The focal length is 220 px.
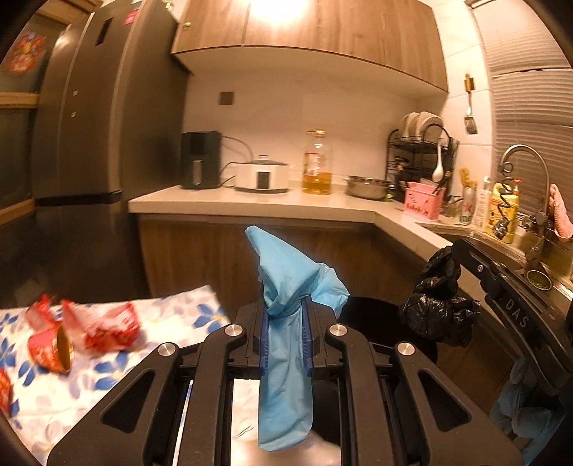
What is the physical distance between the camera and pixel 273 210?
0.775m

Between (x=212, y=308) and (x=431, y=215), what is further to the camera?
(x=431, y=215)

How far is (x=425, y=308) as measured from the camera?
6.03 inches

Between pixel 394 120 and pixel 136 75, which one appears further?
pixel 394 120

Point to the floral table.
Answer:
(53, 390)

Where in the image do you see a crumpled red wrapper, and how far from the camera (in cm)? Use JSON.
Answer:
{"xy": [104, 324], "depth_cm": 23.1}

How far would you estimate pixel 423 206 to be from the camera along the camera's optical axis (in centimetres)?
71.4

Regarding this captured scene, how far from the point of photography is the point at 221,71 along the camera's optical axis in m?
1.049

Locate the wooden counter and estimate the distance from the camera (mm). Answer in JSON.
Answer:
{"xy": [272, 204], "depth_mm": 770}

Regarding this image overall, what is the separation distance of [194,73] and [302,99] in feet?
2.310

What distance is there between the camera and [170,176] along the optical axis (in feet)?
3.554

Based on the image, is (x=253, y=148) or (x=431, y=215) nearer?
(x=431, y=215)

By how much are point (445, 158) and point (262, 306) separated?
125.6 centimetres

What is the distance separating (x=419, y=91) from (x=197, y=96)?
137.9cm

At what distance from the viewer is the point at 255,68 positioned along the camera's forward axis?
1.027 meters

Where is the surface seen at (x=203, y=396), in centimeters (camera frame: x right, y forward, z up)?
(-2.3, 4.6, -4.5)

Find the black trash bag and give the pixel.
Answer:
[440, 301]

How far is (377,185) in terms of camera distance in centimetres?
108.5

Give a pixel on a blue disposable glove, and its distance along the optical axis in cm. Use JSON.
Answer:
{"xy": [287, 323], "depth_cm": 9.7}

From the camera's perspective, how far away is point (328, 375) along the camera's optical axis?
0.215ft

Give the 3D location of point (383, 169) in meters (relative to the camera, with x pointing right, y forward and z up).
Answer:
(0.647, 1.309, 0.426)

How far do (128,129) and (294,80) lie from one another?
977 millimetres
